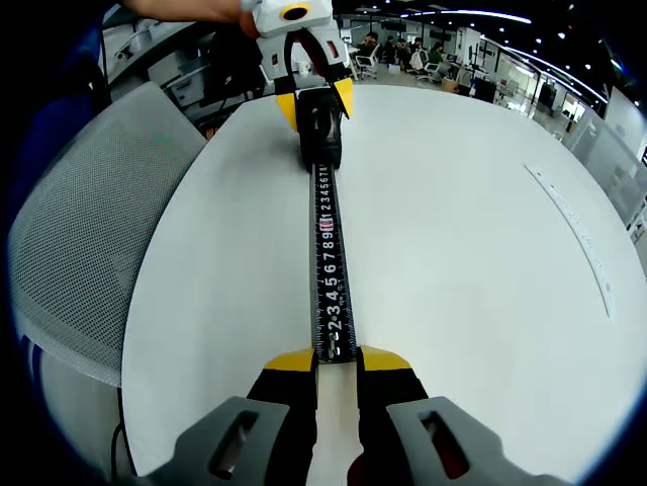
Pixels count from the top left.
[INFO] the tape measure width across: 2.2 centimeters
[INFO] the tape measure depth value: 11.2 centimeters
